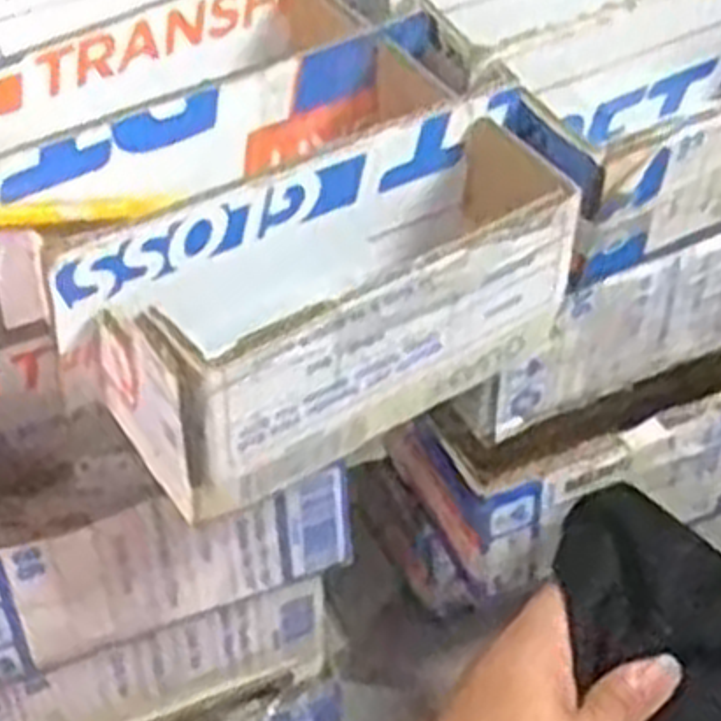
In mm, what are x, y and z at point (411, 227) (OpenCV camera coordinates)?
(19, -51, 509)

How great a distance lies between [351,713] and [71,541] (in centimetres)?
26.5

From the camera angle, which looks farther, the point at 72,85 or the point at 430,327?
the point at 72,85

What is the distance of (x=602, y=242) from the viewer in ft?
1.686

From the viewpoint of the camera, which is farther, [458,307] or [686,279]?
[686,279]

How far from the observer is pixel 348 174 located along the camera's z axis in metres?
0.472

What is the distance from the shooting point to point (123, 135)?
48.1 cm

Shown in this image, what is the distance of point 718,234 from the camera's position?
0.557 m

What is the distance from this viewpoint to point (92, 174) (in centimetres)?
48.3

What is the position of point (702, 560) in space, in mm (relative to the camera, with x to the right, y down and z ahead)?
(139, 80, 565)

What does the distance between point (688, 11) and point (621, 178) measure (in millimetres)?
112

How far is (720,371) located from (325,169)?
0.819ft

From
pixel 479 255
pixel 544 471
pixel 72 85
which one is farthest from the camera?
pixel 544 471

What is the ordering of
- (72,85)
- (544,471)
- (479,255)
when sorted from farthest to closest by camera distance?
1. (544,471)
2. (72,85)
3. (479,255)

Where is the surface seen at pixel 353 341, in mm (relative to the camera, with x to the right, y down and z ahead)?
(-2, -6, 427)

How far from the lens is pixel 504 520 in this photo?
59.0cm

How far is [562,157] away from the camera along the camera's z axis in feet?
1.676

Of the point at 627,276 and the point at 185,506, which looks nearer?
the point at 185,506

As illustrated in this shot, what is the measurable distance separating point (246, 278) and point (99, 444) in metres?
0.129

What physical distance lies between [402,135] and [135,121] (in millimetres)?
97

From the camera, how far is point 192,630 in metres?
0.536

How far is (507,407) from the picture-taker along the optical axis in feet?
1.897
